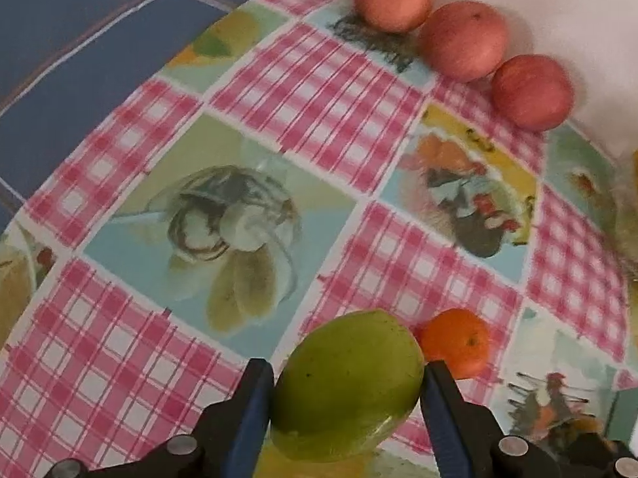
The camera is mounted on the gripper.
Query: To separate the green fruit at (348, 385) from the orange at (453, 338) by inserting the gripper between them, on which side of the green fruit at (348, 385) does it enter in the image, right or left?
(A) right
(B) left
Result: (A) right
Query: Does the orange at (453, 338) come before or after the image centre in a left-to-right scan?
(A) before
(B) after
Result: (B) after
